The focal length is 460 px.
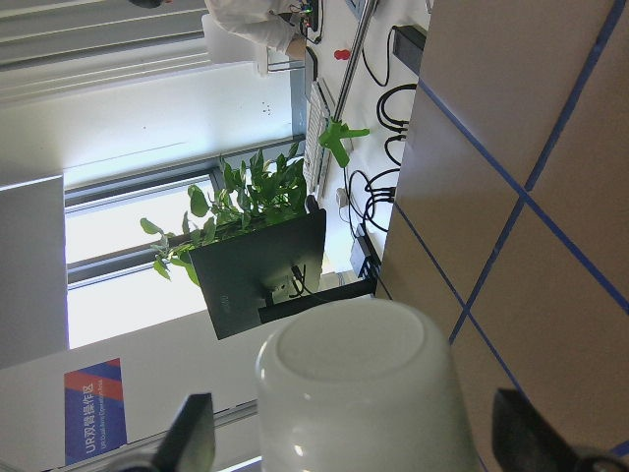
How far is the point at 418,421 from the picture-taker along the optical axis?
0.377 feet

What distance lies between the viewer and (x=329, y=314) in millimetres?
145

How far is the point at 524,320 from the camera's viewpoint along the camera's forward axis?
0.555m

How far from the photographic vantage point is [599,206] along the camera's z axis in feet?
1.338

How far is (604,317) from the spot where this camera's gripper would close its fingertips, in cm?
38.1

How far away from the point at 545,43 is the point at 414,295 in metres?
0.519

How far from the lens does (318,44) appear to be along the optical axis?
1.177 meters

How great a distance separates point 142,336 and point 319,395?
282.7 centimetres

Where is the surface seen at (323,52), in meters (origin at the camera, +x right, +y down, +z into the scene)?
(0.018, -0.465, 1.160)

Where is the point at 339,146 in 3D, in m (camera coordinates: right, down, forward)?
(0.052, -0.205, 1.039)

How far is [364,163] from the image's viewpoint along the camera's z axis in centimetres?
110.7

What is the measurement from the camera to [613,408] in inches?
17.97

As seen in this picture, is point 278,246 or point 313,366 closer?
point 313,366

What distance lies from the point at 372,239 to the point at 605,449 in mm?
747

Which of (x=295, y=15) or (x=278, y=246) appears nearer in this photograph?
(x=278, y=246)

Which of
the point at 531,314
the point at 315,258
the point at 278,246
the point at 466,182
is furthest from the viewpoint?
the point at 315,258

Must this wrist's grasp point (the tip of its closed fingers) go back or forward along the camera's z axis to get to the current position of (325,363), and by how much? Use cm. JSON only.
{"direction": "back", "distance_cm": 3.3}

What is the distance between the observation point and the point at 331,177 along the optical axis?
1.391 metres

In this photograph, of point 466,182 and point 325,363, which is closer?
point 325,363

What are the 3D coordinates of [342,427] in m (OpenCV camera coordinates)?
(0.006, 0.048, 0.114)

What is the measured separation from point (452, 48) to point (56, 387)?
8.845 ft

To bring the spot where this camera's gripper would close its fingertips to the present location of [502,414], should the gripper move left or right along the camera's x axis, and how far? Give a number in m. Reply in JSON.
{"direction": "right", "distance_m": 0.044}

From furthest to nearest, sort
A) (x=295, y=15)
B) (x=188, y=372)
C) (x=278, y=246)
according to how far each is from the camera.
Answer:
(x=188, y=372) > (x=295, y=15) > (x=278, y=246)

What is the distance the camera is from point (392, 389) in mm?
116

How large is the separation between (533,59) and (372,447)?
434 mm

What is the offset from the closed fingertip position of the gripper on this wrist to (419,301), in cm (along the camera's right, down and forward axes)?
(17.6, 6.2, 67.5)

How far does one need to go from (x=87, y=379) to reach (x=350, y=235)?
1.956 metres
